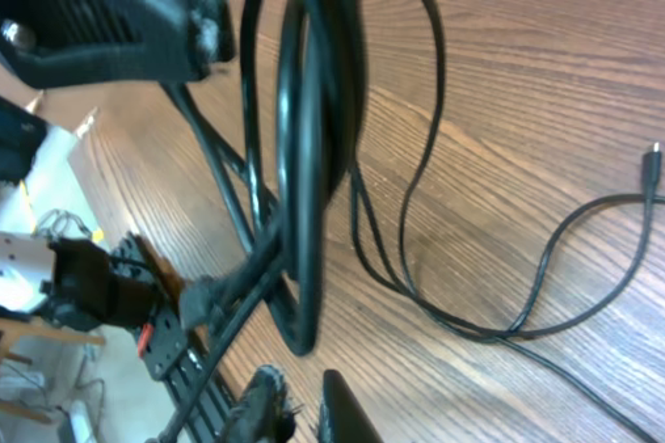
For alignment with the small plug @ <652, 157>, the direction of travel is right.
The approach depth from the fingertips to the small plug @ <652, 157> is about 24.8 cm.
